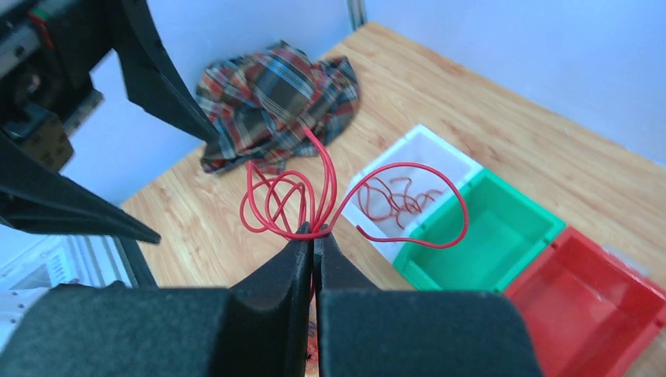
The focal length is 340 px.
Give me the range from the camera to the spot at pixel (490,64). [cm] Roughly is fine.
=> 62 centimetres
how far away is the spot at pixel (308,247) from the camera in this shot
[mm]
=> 114 millimetres
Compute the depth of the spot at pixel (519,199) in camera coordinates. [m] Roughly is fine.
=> 0.43 metres
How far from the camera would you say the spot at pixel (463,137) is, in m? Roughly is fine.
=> 0.59 metres
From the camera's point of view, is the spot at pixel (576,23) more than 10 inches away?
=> yes
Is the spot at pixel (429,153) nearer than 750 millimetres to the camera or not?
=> yes
